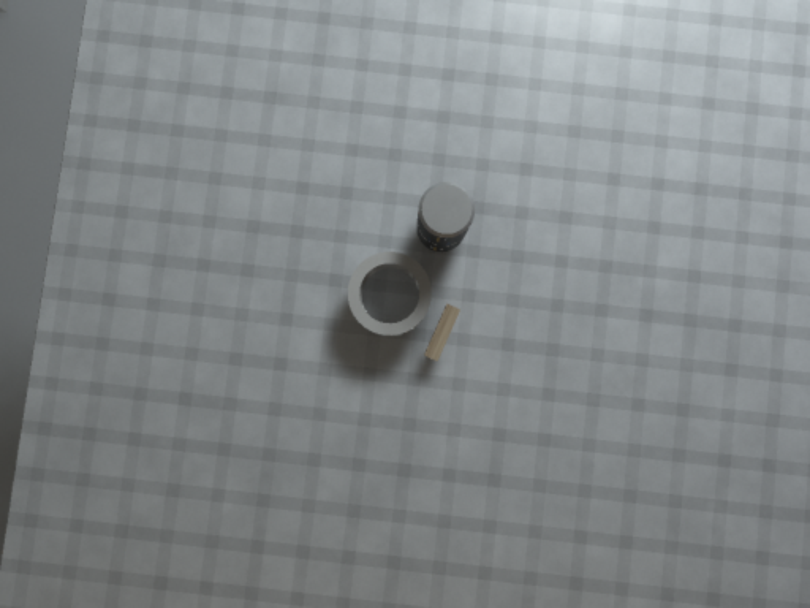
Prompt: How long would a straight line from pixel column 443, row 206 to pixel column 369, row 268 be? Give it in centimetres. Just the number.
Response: 13.2

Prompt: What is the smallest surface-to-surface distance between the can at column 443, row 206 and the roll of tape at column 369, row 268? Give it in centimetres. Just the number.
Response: 2.8

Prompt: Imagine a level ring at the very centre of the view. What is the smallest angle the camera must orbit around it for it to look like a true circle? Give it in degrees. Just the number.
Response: 4

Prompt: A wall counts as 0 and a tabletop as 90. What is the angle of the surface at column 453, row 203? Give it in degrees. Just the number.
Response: 90

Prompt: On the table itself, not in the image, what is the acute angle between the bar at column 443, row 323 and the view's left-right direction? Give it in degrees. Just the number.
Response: 66

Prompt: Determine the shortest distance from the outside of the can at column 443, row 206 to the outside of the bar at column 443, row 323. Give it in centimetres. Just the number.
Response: 7.0

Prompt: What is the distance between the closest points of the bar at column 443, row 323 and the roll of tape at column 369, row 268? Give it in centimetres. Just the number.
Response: 2.0

